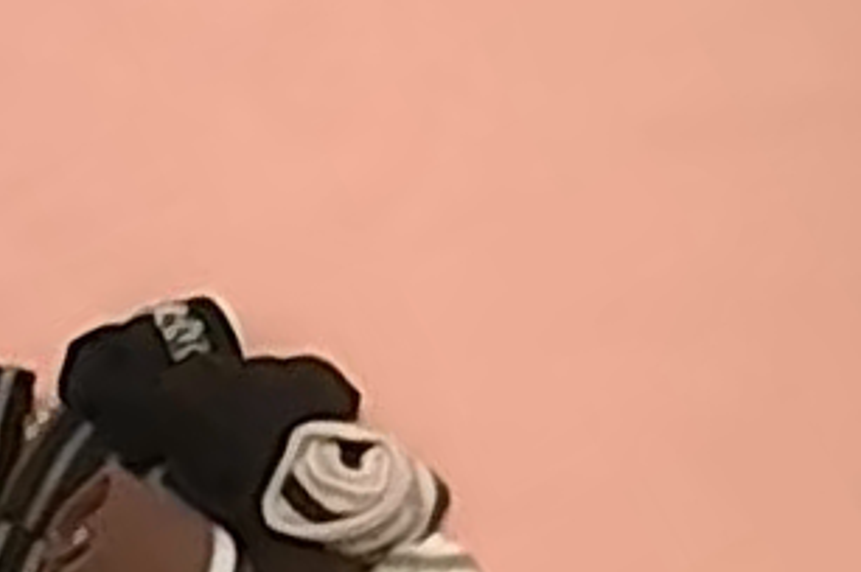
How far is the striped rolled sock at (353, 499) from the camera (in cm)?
74.6
